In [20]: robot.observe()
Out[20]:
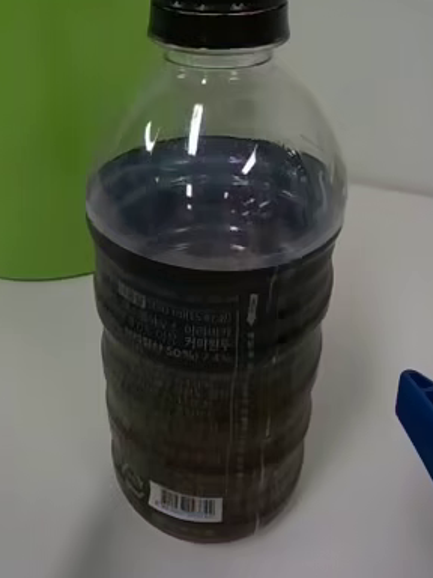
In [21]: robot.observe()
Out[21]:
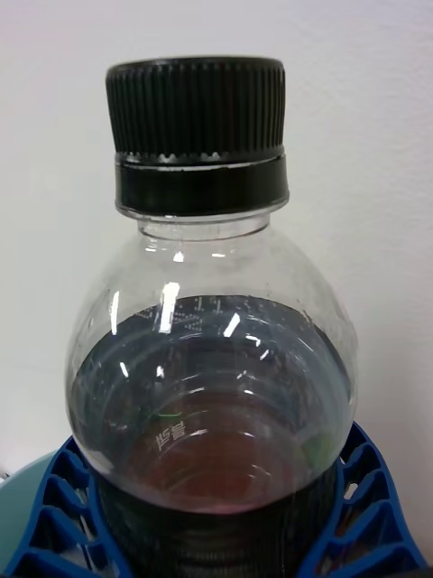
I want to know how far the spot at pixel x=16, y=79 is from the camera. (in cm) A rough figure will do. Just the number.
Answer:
32
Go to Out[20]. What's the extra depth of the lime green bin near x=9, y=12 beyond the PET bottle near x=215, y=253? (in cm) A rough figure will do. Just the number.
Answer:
9
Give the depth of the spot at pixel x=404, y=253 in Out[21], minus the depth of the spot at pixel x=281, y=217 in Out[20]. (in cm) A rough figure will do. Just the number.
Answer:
14
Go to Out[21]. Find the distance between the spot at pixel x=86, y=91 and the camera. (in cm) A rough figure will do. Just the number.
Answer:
30
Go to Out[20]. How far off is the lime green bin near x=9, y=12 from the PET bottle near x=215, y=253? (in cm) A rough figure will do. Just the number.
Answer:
16
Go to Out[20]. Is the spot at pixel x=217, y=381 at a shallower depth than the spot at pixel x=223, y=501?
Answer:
Yes
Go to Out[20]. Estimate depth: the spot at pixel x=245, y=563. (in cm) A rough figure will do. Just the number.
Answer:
20
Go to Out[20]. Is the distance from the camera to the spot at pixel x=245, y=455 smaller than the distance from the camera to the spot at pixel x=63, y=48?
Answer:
Yes
